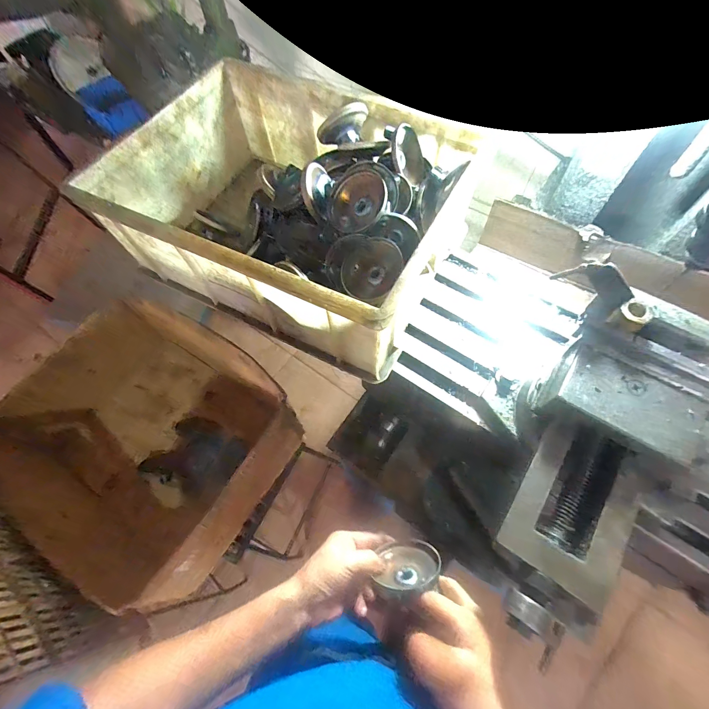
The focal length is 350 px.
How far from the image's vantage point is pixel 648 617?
108.5 centimetres

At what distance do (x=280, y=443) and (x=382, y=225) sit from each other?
38.4 cm

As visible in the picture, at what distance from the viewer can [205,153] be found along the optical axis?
58.8 centimetres

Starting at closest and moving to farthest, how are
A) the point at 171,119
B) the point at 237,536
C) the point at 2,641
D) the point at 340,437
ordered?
1. the point at 2,641
2. the point at 171,119
3. the point at 237,536
4. the point at 340,437

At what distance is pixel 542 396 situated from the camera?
371 mm

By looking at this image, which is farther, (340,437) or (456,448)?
(340,437)

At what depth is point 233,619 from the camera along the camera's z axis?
13.11 inches

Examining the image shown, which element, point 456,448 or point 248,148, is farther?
point 248,148

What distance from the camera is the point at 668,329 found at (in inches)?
14.13

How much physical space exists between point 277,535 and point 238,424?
0.72m

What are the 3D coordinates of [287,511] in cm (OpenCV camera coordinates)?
(-25.2, 58.8, 129.6)

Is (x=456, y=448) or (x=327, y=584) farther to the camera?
(x=456, y=448)

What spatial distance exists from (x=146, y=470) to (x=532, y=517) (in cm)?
66.6

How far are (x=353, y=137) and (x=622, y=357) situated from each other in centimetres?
43.6

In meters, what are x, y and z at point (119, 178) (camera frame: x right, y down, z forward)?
(-0.330, -0.248, 0.487)

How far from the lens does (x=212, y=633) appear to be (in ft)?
1.07

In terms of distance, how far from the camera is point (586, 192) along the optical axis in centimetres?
61.0

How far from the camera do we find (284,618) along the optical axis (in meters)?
0.34

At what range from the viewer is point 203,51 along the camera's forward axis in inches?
39.61

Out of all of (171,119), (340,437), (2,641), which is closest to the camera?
(2,641)

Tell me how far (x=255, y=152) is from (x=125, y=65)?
0.62 meters

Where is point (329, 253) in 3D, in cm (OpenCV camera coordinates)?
(-3.2, -13.1, 44.9)

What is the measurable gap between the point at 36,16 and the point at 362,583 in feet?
7.49
